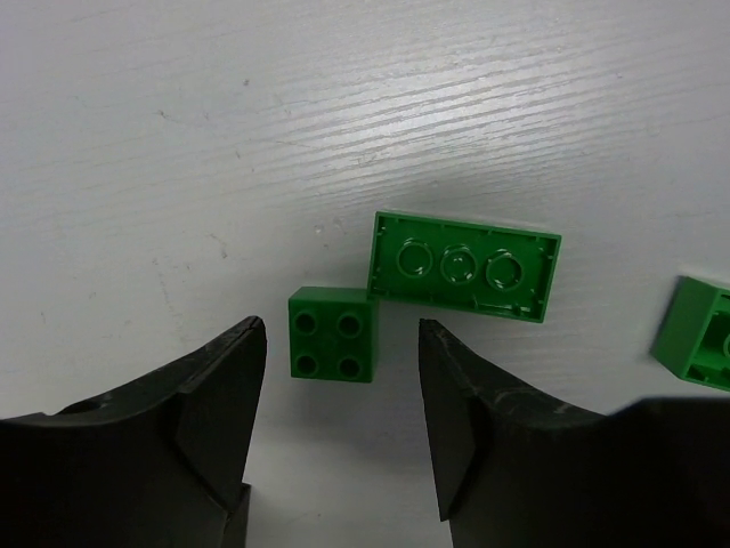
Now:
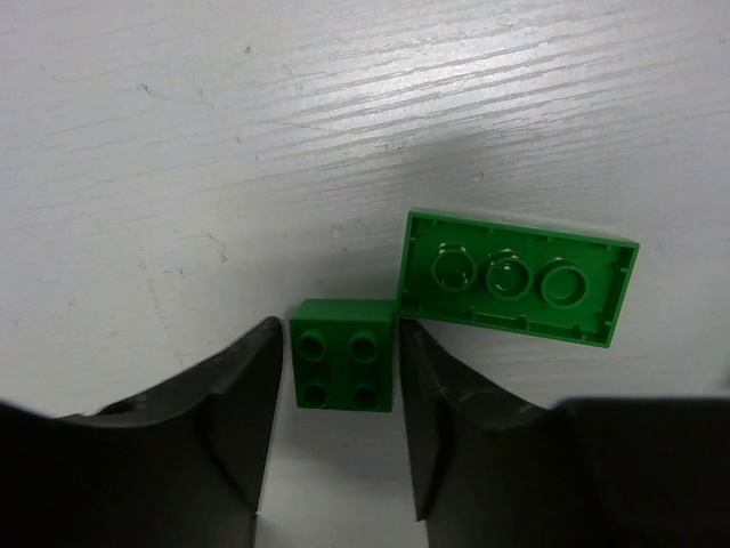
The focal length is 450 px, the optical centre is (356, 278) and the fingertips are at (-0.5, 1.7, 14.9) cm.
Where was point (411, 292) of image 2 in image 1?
[379, 279]
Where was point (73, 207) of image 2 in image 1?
[96, 212]
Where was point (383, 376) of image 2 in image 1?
[364, 349]
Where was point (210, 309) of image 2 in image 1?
[212, 299]
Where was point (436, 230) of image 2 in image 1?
[398, 226]
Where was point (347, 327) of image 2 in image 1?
[336, 307]
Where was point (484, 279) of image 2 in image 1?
[439, 267]
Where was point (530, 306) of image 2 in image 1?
[478, 289]
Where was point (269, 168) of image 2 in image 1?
[263, 178]
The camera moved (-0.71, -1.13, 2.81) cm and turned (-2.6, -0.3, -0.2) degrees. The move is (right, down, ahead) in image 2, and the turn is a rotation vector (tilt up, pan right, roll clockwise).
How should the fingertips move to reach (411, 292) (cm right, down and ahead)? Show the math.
Match in image 1: (379, 279)
Lens distortion: small
Without the rotation = (379, 279) rotated by (2.6, 0.3, 0.2) degrees = (381, 259)
Shift in y = 259 - 292 = -33 px
Pixels from centre = 259 - 278 = -19 px
Depth = (focal length × move down - pixels from centre × move ahead) / shift = (450 × (-1.13) - (-19) × 2.81) / (-33) = (-508.5 - (-53.39)) / (-33) = -455.11 / (-33) = 13.8 cm
Right of the camera = (x - centre x) × depth / focal length = (411 - 356) × 13.8 / 450 = 1.7 cm
Down from the camera = (y - centre y) × depth / focal length = (292 - 278) × 13.8 / 450 = 0.4 cm
From the fingertips = (right, down, depth) - fingertips = (1.7, 0.4, 13.8) - (-0.5, 1.7, 14.9) = (2.2, -1.3, -1.1) cm
Is that point where the fingertips would close? maybe
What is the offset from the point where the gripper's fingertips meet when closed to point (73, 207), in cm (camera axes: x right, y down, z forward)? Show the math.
Match in image 1: (96, 212)
Lens distortion: small
Without the rotation = (96, 212) rotated by (2.6, 0.3, 0.2) degrees = (97, 190)
Shift in x = 97 - 73 = 24 px
Pixels from centre = 97 - 356 = -259 px
Depth = (focal length × move right - pixels from centre × move ahead) / shift = (450 × (-0.71) - (-259) × 2.81) / 24 = (-319.5 - (-727.79)) / 24 = 408.29 / 24 = 17.0 cm
Right of the camera = (x - centre x) × depth / focal length = (73 - 356) × 17.0 / 450 = -10.7 cm
Down from the camera = (y - centre y) × depth / focal length = (207 - 278) × 17.0 / 450 = -2.7 cm
From the fingertips = (right, down, depth) - fingertips = (-10.7, -2.7, 17.0) - (-0.5, 1.7, 14.9) = (-10.2, -4.4, 2.1) cm
Is that point where the fingertips would close? no
